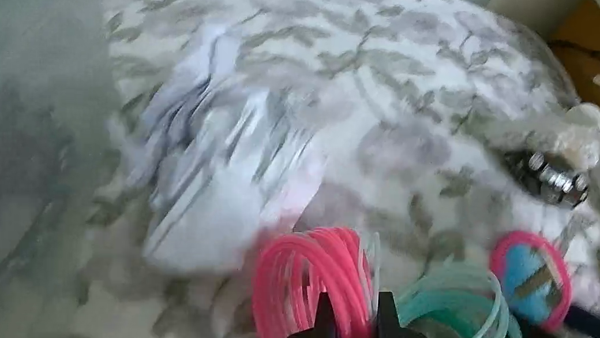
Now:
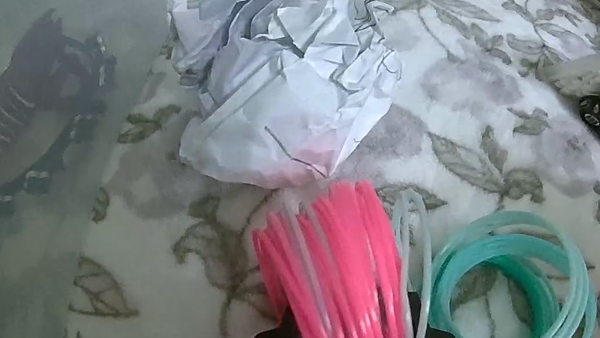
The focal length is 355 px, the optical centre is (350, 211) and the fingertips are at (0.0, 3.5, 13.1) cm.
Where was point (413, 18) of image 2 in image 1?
[349, 82]
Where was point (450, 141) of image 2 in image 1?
[381, 213]
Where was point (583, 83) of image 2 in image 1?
[508, 140]
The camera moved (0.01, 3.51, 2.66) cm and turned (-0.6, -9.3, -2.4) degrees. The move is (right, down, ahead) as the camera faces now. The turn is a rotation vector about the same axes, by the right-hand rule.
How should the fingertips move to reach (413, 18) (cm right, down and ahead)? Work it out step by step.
Same point in image 1: (349, 82)
Lens distortion: too large to triangulate
Depth ≈ 21.1 cm
Right of the camera ≈ 4.2 cm
Down from the camera ≈ -13.0 cm
Offset = (right, down, depth) − fingertips = (4.2, -13.0, 21.1) − (0.0, 3.5, 13.1) = (4.2, -16.5, 8.0) cm
Between the fingers? no
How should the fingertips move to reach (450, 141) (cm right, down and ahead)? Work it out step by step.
Same point in image 1: (381, 213)
Lens distortion: small
Corrected for the turn = (381, 213) rotated by (0.6, 9.3, 2.4) degrees = (440, 212)
Disparity in y = 212 − 141 = 71 px
Pixels from centre = 212 − 211 = 1 px
Depth = (focal length × move down − pixels from centre × move ahead) ÷ disparity = (355 × 3.51 − 1 × 2.66) ÷ 71 = (1246.05 − 2.66) ÷ 71 = 1243.39 ÷ 71 = 17.5 cm
Right of the camera ≈ 5.2 cm
Down from the camera ≈ -3.6 cm
Offset = (right, down, depth) − fingertips = (5.2, -3.6, 17.5) − (0.0, 3.5, 13.1) = (5.2, -7.1, 4.4) cm
Between the fingers? no
